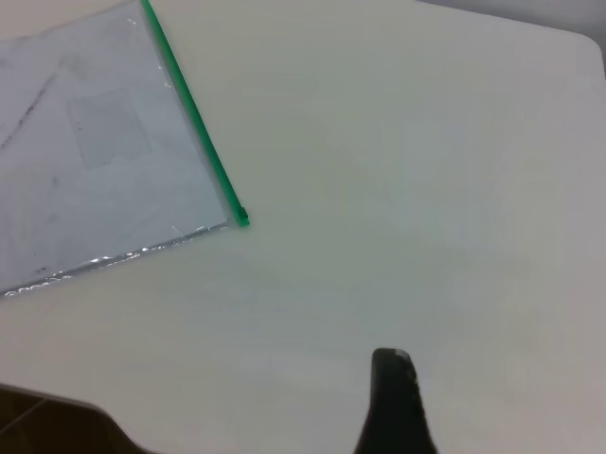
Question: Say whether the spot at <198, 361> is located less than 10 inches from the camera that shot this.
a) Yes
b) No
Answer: b

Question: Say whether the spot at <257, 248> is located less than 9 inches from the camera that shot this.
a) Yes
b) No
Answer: b

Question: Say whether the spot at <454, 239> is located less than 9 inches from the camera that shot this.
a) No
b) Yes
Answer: a

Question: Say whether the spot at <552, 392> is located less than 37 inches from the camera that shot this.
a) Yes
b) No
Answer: a

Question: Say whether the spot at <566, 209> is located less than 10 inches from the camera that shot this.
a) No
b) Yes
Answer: a

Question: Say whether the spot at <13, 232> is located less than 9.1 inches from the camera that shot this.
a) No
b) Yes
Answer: a

